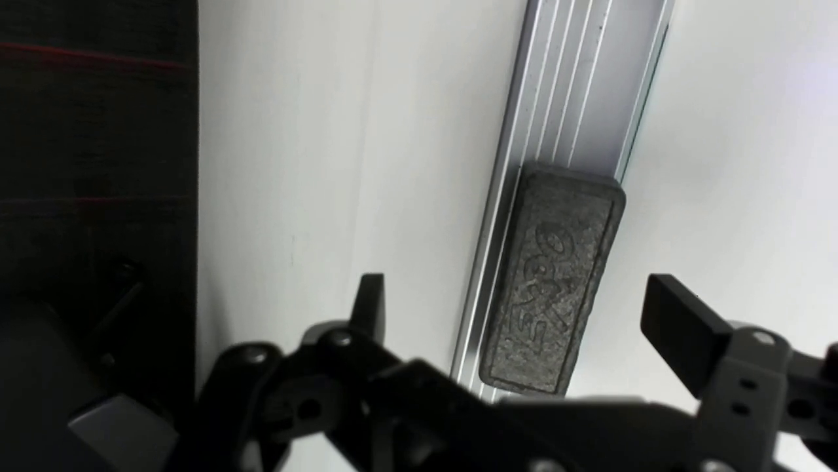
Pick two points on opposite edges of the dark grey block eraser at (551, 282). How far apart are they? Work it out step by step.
Real size: about 4.9 cm
Edge pixels: (501, 270), (595, 293)
Size in the image = sqrt((595 - 501)^2 + (293 - 270)^2) = 97 px
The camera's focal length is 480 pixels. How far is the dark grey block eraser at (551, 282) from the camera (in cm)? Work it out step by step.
Distance from the camera = focal length * real size / size in the image = 480 * 4.9 / 97 = 24.2 cm
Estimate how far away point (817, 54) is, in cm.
20.3
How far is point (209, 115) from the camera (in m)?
0.992
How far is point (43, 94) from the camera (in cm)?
92.1
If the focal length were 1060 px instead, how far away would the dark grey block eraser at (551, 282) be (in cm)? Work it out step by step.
Distance from the camera = focal length * real size / size in the image = 1060 * 4.9 / 97 = 53.5 cm
